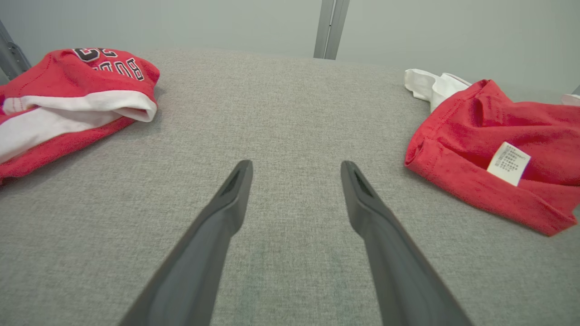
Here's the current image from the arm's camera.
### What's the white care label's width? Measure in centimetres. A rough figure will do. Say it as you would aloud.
three centimetres

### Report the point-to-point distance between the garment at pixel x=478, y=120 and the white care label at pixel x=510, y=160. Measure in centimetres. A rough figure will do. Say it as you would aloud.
five centimetres

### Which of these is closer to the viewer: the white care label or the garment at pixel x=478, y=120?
the white care label

